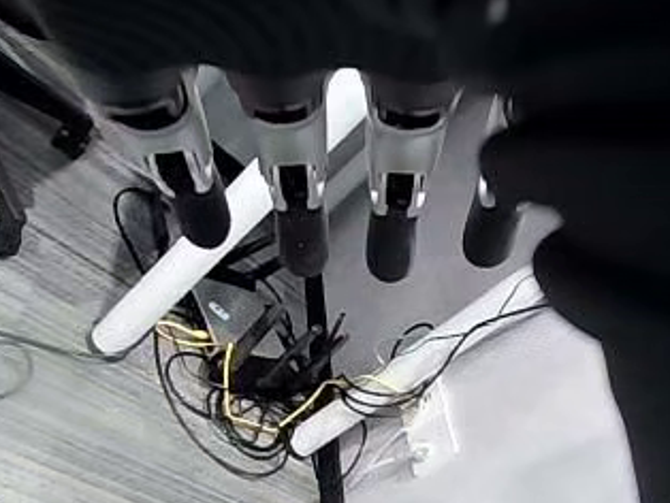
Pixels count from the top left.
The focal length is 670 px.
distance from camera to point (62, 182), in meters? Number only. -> 1.060
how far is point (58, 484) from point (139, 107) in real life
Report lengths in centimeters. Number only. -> 72.3
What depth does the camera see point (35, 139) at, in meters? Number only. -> 1.079
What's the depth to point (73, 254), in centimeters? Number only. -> 97.2
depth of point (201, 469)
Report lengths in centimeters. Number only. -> 87.2
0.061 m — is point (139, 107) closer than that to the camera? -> No.
